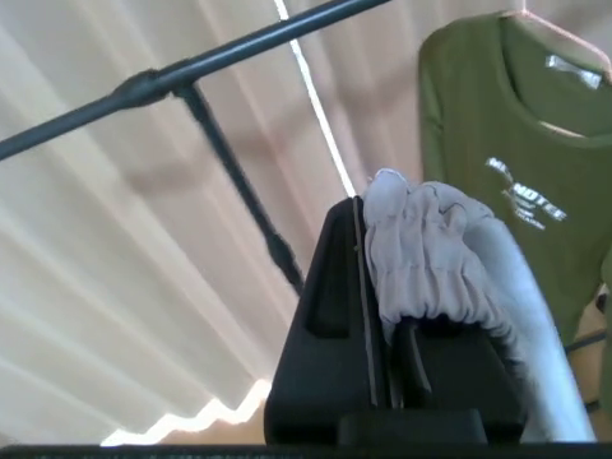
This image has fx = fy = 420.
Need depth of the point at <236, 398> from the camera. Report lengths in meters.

Approximately 1.275m.

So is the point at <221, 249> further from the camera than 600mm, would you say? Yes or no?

Yes.

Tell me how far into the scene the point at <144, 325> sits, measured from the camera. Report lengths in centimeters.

Approximately 99.4cm.

